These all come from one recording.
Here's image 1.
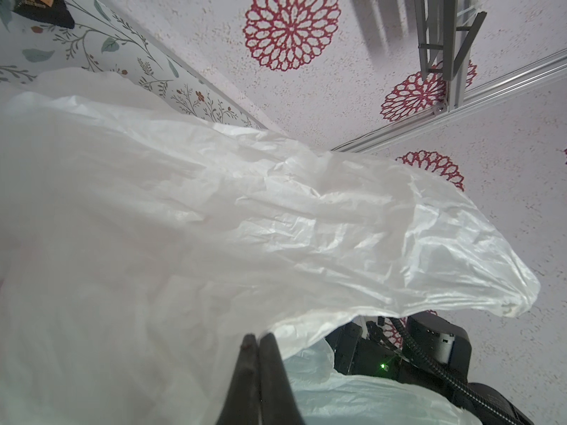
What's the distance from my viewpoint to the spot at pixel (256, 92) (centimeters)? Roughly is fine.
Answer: 53 cm
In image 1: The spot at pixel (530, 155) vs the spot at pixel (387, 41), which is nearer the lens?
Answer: The spot at pixel (387, 41)
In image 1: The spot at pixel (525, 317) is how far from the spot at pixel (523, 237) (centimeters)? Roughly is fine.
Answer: 17 cm
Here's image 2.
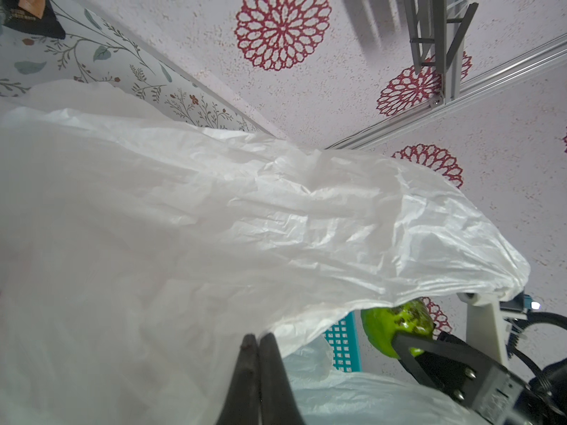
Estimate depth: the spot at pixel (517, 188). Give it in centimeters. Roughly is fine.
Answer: 61 cm
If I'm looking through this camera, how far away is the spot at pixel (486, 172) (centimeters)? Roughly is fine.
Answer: 64 cm
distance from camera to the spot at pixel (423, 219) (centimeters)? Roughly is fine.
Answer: 18 cm
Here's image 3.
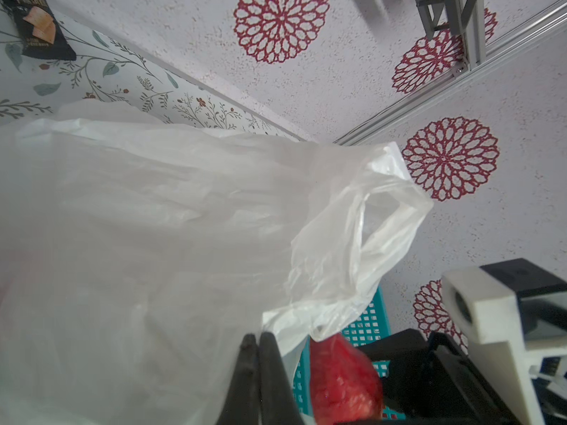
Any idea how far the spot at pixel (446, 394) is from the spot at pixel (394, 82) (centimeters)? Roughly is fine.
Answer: 66 cm
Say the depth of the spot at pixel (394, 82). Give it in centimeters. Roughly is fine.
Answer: 63 cm
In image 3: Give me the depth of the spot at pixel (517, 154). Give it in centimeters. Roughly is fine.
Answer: 59 cm
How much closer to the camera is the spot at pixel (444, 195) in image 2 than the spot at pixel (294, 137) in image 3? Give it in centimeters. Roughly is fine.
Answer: 51 cm
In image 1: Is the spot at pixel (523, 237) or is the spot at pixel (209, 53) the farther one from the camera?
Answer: The spot at pixel (523, 237)
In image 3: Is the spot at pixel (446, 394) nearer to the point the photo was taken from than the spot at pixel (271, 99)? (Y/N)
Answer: Y
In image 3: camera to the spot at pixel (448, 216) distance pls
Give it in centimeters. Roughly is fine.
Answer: 66 cm
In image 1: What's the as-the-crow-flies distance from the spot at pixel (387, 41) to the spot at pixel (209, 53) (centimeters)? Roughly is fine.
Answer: 35 cm
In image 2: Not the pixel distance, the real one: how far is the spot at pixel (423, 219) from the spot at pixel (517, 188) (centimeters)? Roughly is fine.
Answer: 63 cm
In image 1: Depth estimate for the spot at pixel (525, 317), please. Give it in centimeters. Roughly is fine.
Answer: 58 cm
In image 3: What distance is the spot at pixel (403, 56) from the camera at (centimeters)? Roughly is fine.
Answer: 56 cm
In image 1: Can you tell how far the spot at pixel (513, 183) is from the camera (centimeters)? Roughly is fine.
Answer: 62 cm
